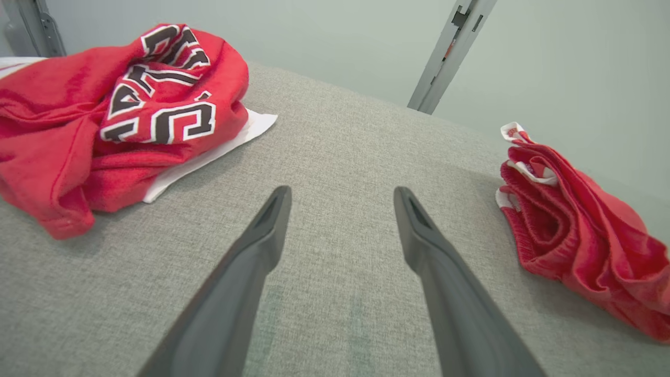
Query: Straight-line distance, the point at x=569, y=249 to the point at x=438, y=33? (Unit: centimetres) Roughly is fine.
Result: ~56 cm
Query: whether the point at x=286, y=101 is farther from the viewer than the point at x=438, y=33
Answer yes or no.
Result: no
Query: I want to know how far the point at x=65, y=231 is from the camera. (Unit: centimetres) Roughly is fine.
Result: ~12 cm
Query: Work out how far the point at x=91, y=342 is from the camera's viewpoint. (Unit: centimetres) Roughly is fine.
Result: ~11 cm
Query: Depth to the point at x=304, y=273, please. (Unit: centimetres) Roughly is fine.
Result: ~16 cm
